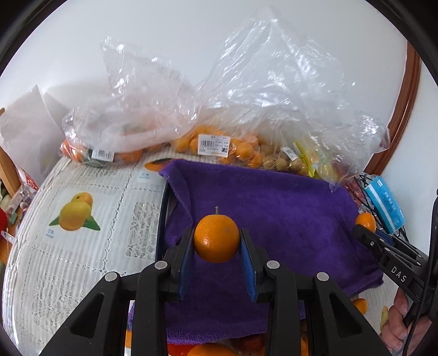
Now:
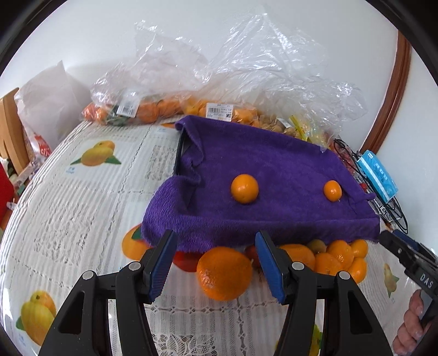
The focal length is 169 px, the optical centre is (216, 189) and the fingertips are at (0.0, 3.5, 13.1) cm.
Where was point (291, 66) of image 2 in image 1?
[310, 100]
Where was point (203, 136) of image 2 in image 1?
[192, 186]
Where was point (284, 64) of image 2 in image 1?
[300, 101]
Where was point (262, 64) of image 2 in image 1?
[271, 99]
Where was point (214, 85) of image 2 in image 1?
[205, 118]
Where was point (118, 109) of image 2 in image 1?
[93, 152]
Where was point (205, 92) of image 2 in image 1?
[195, 124]
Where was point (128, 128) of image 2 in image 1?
[107, 173]
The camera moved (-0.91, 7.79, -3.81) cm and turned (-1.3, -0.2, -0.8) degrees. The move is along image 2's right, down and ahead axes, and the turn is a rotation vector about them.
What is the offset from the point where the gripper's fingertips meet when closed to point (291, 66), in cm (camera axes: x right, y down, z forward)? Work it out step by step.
In image 1: (310, 100)
Lens distortion: too large to triangulate
Estimated depth ≈ 15.5 cm
Right of the camera ≈ 9.7 cm
Down from the camera ≈ -15.8 cm
Offset = (right, down, depth) − fingertips = (9.7, -15.8, 15.5) − (0.0, 3.5, 13.1) = (9.7, -19.3, 2.4) cm
Between the fingers? no
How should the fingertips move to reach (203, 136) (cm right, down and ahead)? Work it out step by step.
In image 1: (192, 186)
Lens distortion: small
Corrected for the turn = (192, 186) rotated by (1.3, 0.2, 0.8) degrees = (193, 182)
Parallax in y = 182 − 136 = 46 px
Pixels from centre = 182 − 189 = -7 px
Depth = (focal length × move down − pixels from centre × move ahead) / parallax = (169 × 7.79 − (-7) × (-3.81)) / 46 = (1316.51 − 26.67) / 46 = 1289.84 / 46 = 28.0 cm
Right of the camera ≈ -2.2 cm
Down from the camera ≈ -9.2 cm
Offset = (right, down, depth) − fingertips = (-2.2, -9.2, 28.0) − (0.0, 3.5, 13.1) = (-2.2, -12.7, 14.9) cm
Between the fingers? no
